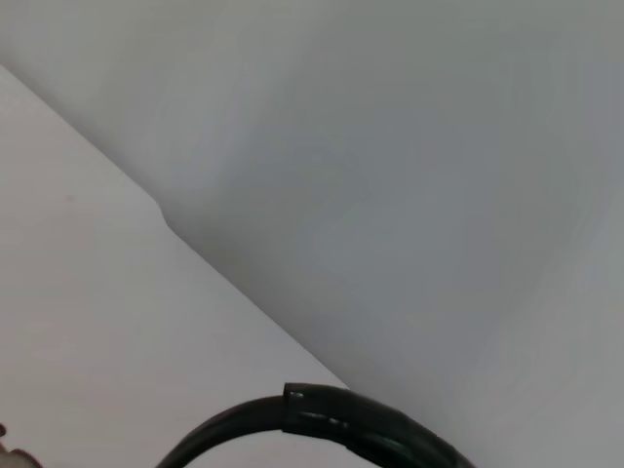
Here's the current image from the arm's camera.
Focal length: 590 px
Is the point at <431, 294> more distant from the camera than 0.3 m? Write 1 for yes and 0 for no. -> 1
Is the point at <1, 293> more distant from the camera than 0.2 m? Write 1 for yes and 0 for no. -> 1
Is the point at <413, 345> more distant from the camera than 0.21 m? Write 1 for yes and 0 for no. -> 1
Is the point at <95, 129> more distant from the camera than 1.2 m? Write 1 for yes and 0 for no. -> 0
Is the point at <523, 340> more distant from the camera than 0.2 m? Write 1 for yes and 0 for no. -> 1
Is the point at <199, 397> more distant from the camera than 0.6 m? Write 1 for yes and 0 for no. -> 0
